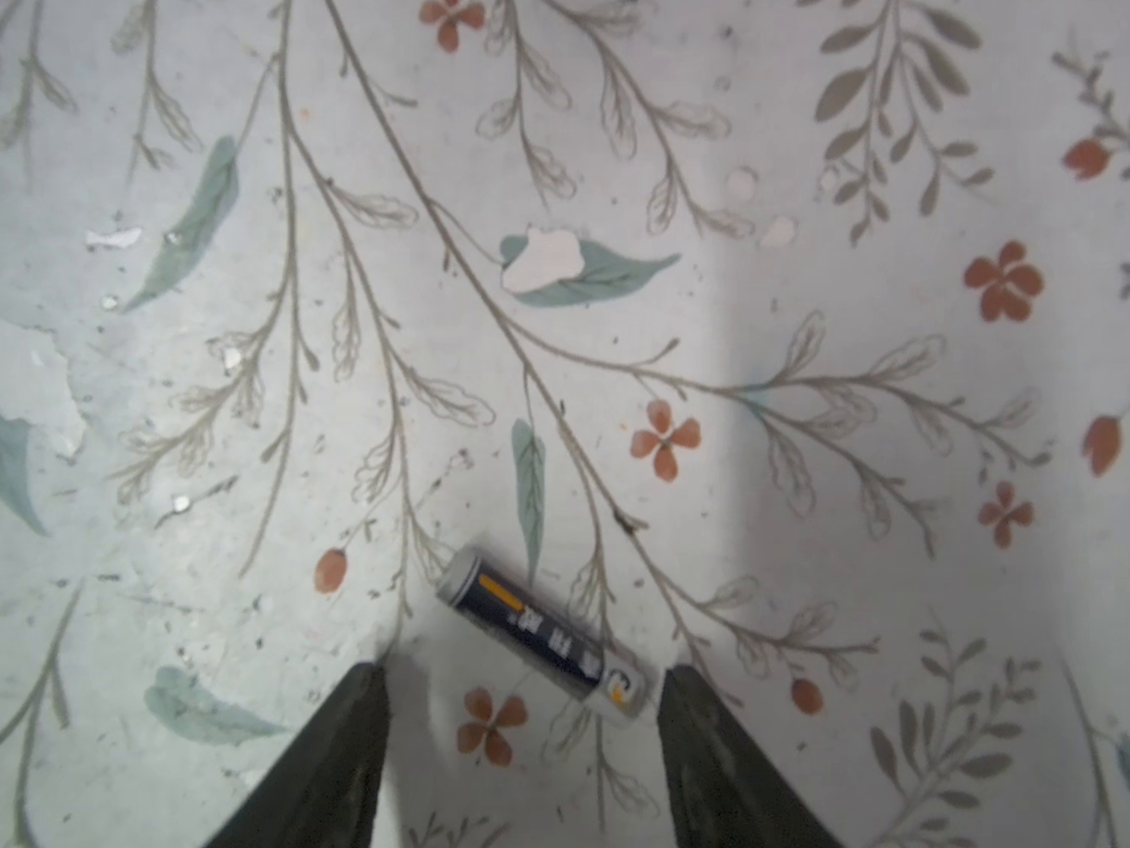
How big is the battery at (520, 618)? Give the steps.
Real size ≈ 4.7 cm
Edge pixels: (449, 565), (639, 709)
Apparent size = √((639 - 449)² + (709 - 565)²) = 238 px
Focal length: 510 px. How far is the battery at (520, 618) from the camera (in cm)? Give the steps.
Distance = focal length · real size / apparent size = 510 · 4.7 / 238 = 10.1 cm
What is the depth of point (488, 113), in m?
0.098
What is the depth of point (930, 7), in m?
0.105
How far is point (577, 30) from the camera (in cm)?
10.0
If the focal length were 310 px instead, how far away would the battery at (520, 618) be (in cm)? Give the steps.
Distance = focal length · real size / apparent size = 310 · 4.7 / 238 = 6.1 cm
